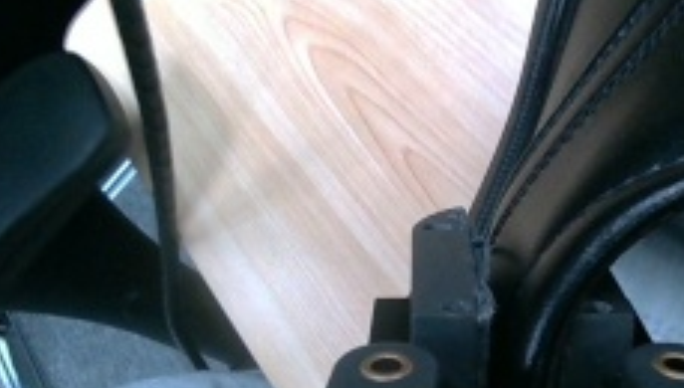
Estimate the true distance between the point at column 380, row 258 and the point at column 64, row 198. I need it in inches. 6.6 inches.
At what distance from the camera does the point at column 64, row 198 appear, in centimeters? 35.5 centimeters.
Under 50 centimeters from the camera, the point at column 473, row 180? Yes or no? Yes.
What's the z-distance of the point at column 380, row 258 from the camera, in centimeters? 31.0 centimeters.
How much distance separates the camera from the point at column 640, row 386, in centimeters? 6.4 centimeters.
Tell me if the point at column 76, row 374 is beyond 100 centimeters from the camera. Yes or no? Yes.
